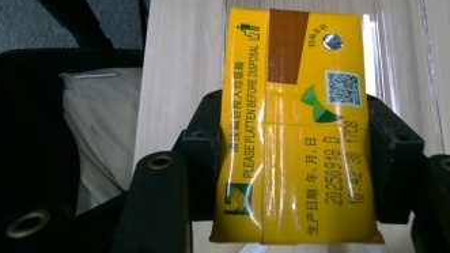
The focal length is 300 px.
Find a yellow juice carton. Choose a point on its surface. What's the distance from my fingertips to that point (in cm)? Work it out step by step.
Where the fingertips would meet: at (282, 112), depth ≈ 11.2 cm
Yellow juice carton: at (294, 199), depth ≈ 7.5 cm
Ahead = object depth - fingertip depth = 7.5 - 11.2 = -3.7 cm
Right of the fingertips ≈ 0.0 cm
Down from the fingertips ≈ 1.9 cm
Total distance = sqrt(ahead^2 + right^2 + down^2) = sqrt((-3.7)^2 + 0.0^2 + 1.9^2) = 4.2 cm
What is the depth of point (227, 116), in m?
0.081
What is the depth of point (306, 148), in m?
0.078
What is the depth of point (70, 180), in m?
0.337
